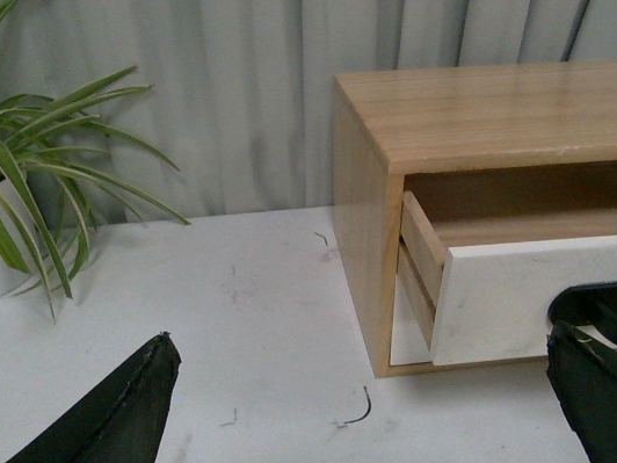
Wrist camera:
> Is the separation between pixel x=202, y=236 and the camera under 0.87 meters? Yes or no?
Yes.
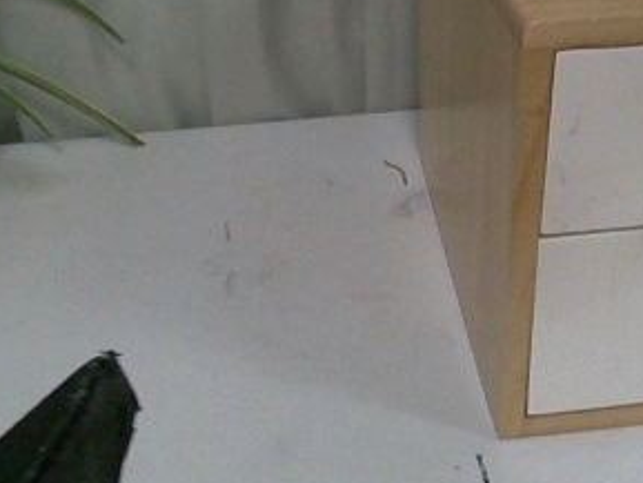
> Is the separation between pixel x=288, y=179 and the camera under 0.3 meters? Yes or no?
No.
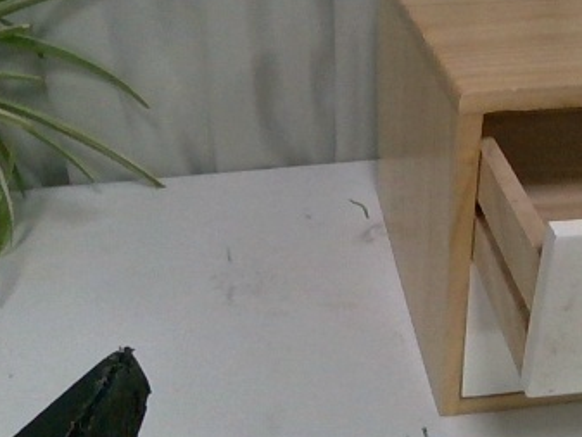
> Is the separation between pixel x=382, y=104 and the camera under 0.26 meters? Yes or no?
No.
